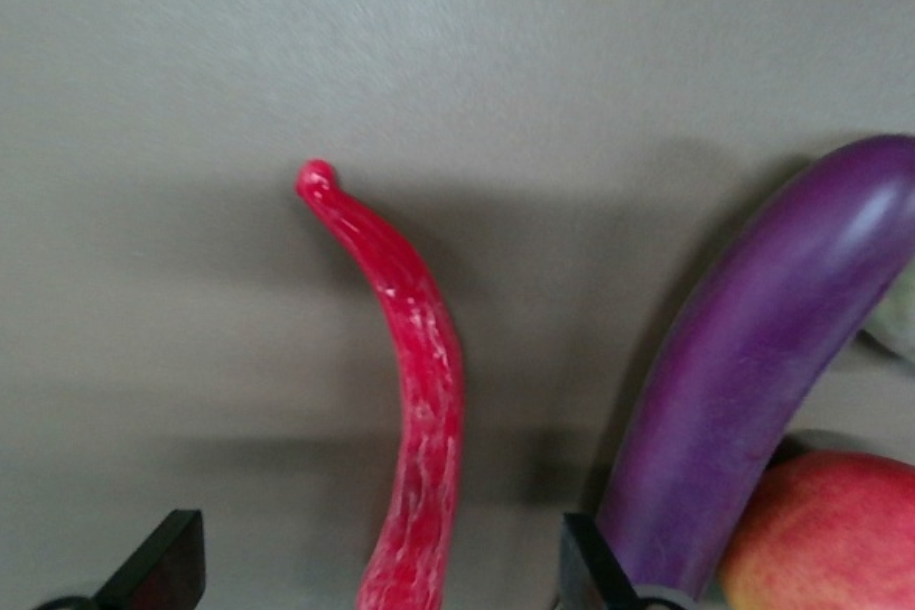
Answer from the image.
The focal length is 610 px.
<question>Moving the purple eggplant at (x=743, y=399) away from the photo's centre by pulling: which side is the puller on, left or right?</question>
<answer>right</answer>
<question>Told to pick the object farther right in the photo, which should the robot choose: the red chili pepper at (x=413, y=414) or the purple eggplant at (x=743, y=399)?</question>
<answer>the purple eggplant</answer>
